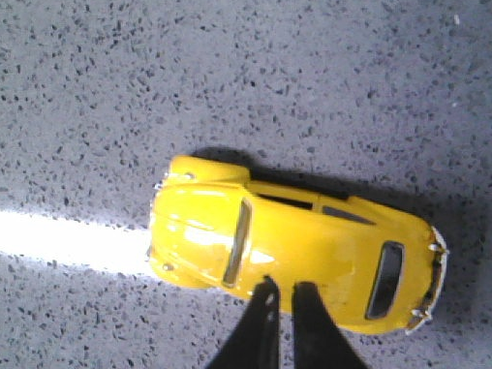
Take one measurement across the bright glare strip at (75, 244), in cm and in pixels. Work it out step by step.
True size ≈ 1.8 cm
Edges: (72, 266), (79, 221)
Size in pixels = √((79 - 72)² + (266 - 221)²) = 46 px
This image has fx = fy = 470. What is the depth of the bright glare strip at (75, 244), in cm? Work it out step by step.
Distance = focal length · true size / size in pixels = 470 · 1.8 / 46 = 18.4 cm
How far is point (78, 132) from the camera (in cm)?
19.0
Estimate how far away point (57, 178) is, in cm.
19.1
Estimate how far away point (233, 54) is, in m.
0.185
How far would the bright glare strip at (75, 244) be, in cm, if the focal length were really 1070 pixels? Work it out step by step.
Distance = focal length · true size / size in pixels = 1070 · 1.8 / 46 = 41.9 cm
